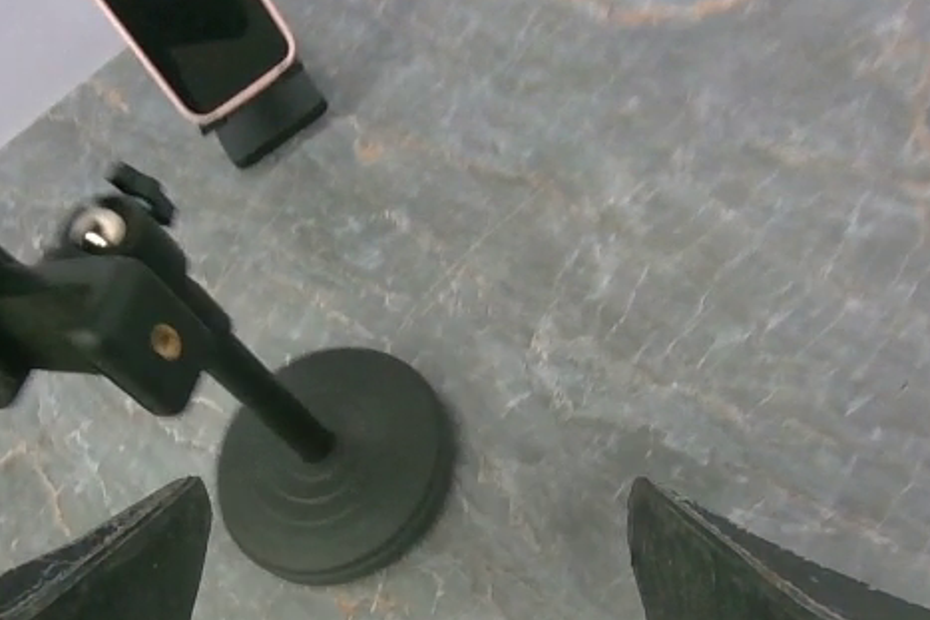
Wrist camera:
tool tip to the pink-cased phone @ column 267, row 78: 364 mm
